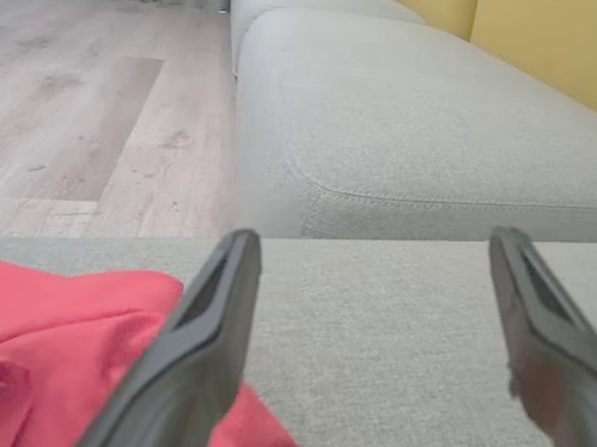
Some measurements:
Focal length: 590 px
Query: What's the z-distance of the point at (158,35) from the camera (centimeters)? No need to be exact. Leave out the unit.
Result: 257
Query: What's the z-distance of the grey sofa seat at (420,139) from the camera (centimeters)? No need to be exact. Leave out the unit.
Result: 63
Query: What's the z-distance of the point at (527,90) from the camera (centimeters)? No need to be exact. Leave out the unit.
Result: 90
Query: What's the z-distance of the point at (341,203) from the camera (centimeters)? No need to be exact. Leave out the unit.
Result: 56
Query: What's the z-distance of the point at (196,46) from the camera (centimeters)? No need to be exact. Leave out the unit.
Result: 249
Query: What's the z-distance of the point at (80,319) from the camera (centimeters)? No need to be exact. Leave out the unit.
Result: 21
